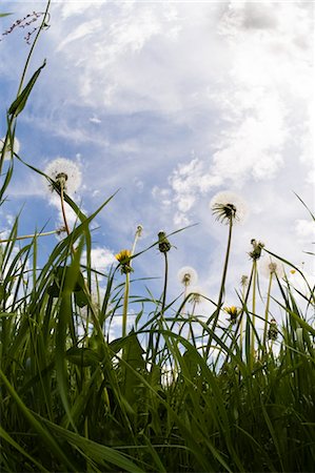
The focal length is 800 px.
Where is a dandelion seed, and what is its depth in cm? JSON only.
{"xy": [229, 207], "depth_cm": 90.2}
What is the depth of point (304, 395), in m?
0.516
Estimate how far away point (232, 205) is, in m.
0.902
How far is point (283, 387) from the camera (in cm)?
52.9
